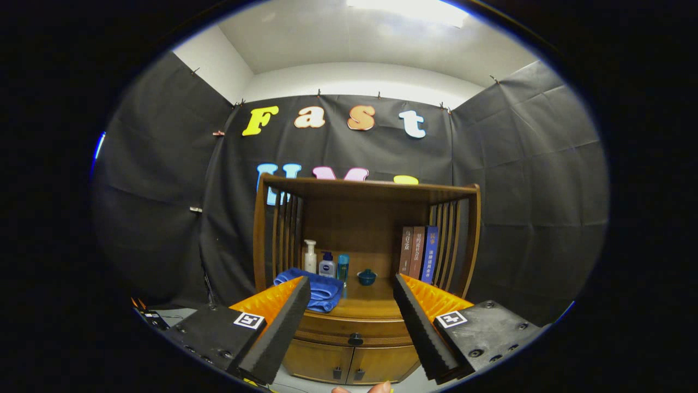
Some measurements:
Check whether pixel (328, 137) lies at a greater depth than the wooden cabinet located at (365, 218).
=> yes
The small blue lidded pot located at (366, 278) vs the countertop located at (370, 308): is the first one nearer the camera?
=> no
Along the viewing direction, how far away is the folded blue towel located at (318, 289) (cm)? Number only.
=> 41.2
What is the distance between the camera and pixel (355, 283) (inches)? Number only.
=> 24.0
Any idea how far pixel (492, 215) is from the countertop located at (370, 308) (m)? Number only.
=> 0.839
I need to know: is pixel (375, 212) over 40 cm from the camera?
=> yes
